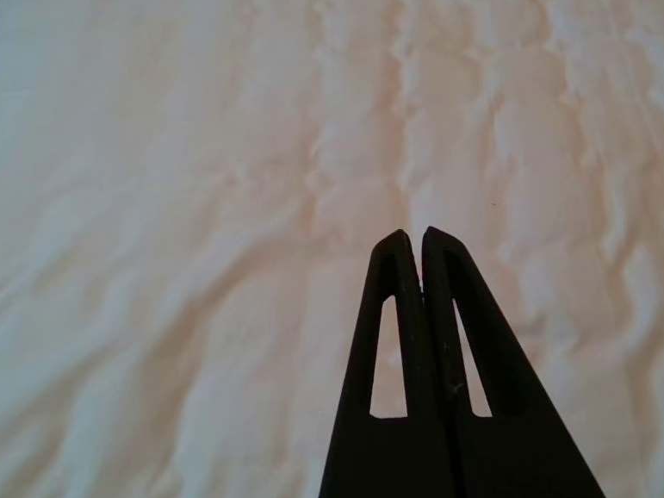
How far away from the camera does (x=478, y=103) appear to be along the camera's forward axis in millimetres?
411

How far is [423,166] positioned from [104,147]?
235 mm

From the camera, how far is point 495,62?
0.434 metres

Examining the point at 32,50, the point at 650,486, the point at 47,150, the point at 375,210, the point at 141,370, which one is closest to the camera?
the point at 650,486

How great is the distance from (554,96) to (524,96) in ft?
0.071

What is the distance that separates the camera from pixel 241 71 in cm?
45.5

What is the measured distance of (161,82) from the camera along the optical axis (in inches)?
17.99

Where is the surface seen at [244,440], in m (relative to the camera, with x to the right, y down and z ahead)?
(-0.046, 0.100, 0.287)

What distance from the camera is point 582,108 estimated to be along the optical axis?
39.7 cm

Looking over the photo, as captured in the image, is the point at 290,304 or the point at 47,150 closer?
the point at 290,304

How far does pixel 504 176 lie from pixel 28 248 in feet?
1.046

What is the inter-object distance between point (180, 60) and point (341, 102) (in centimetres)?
14.7

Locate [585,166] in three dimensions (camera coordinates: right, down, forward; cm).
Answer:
(17.2, -5.6, 36.6)

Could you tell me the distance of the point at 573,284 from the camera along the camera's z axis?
1.036 feet

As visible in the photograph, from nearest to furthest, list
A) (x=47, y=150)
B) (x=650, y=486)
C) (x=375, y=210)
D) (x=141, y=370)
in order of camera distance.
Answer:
(x=650, y=486)
(x=141, y=370)
(x=375, y=210)
(x=47, y=150)

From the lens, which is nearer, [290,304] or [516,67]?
[290,304]

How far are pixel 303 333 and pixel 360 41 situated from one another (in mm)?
266

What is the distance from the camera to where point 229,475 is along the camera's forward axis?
27.8 centimetres

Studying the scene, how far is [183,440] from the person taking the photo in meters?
0.291

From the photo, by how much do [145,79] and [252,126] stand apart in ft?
0.360

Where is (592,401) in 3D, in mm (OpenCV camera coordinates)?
(136, 79, 276)

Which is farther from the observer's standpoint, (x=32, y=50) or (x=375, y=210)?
(x=32, y=50)

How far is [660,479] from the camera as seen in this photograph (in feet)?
0.823
